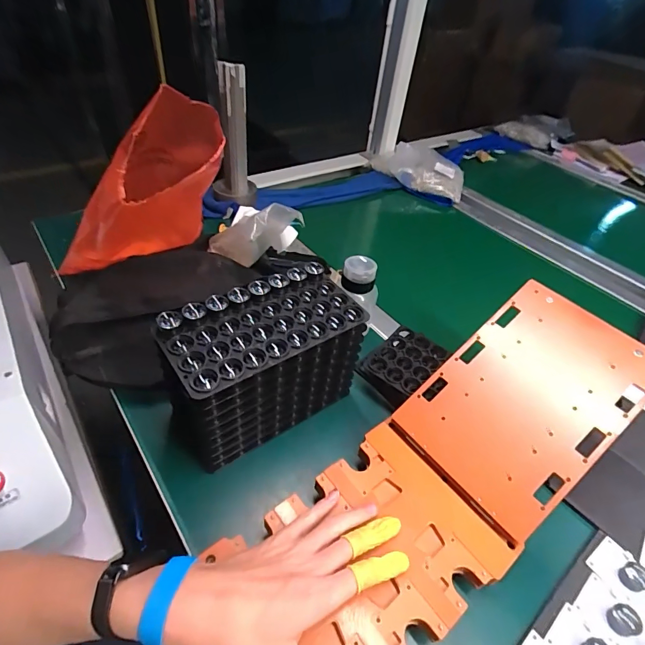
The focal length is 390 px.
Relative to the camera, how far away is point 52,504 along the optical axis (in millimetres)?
480

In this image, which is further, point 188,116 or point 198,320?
point 188,116

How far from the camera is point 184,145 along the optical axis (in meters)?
0.61

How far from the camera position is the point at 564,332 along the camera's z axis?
424 millimetres

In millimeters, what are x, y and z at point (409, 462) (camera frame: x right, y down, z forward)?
(90, 146, 409)

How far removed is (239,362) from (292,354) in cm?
4.8

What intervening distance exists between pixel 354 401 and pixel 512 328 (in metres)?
0.20

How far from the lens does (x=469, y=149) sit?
3.859ft

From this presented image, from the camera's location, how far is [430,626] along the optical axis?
0.31 metres

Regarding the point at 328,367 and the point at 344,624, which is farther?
the point at 328,367

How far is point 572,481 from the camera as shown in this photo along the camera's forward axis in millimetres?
359

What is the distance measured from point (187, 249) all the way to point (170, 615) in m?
0.47

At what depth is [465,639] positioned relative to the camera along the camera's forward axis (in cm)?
33.2

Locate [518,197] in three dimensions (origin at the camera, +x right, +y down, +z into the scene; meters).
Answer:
(0.691, -0.441, 1.386)

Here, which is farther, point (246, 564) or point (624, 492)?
point (624, 492)

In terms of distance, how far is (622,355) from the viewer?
0.40 m

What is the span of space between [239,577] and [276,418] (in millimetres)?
162

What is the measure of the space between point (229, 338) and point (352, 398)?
0.655ft

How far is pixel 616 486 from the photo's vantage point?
44.1 cm

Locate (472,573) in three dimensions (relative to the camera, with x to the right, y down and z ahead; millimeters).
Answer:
(131, 219, 343)

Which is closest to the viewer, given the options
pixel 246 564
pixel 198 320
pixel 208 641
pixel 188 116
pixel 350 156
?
pixel 208 641

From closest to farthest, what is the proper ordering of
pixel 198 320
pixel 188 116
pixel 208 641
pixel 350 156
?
pixel 208 641 < pixel 198 320 < pixel 188 116 < pixel 350 156

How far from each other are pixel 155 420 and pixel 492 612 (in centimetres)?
38.7
